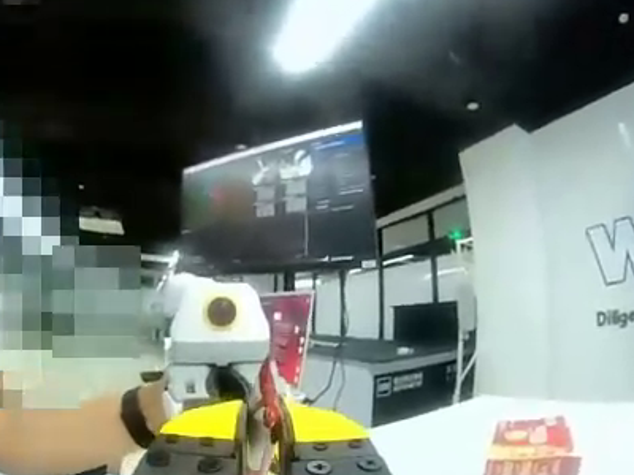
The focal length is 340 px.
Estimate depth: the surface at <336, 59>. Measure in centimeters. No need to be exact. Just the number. 208
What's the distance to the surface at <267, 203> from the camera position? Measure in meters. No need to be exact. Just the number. 0.86
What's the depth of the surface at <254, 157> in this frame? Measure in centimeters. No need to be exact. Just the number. 90
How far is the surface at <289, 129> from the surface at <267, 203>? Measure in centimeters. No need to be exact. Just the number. 216
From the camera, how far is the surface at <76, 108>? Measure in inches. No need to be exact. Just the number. 86
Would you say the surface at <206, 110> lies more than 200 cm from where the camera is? Yes
